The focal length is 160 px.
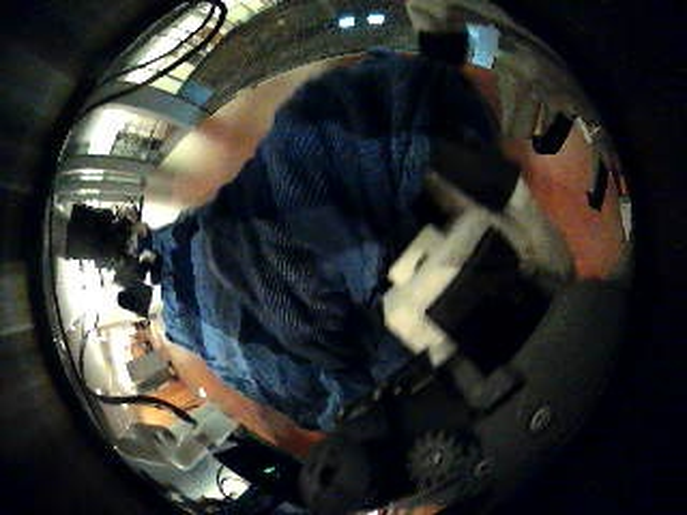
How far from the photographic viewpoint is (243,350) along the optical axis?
0.383ft

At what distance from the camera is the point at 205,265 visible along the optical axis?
0.132 metres

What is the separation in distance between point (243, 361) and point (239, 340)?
0.078 ft

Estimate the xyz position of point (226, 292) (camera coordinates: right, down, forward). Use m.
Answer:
(-0.096, 0.034, 0.120)

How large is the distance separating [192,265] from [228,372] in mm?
128

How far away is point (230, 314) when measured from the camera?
0.393ft

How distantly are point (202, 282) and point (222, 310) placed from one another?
1.63 inches

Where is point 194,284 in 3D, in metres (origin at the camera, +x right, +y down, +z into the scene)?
(-0.163, 0.035, 0.144)

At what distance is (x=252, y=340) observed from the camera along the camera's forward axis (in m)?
0.112

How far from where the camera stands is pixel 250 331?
0.112 m

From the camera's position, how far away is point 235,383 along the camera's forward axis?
5.16 inches

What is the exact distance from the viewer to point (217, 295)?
12.6 centimetres

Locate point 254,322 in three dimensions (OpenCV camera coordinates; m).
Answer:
(-0.064, 0.053, 0.110)

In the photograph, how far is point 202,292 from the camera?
0.137 meters

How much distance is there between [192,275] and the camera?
0.476ft
